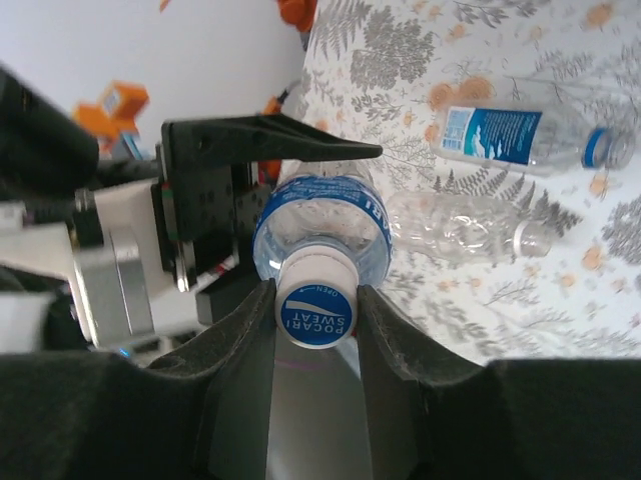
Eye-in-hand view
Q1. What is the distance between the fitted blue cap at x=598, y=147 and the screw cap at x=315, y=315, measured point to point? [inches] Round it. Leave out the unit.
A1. 10

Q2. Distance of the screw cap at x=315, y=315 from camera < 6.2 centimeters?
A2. no

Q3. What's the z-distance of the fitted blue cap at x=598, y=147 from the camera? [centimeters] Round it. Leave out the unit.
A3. 27

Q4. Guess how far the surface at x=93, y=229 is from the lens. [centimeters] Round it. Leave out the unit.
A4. 15

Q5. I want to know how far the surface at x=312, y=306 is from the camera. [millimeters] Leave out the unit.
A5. 133

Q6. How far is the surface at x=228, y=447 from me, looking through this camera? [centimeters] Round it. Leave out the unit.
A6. 7

